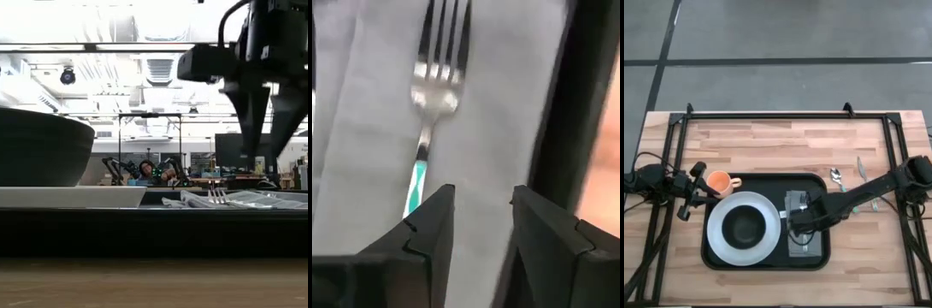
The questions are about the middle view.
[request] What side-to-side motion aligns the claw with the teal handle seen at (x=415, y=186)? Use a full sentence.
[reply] Centering the tool tip on the teal handle seen at (x=415, y=186) calls for a sideways translation of 37 millimeters to the left.
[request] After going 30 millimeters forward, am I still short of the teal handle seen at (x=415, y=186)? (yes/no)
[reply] yes
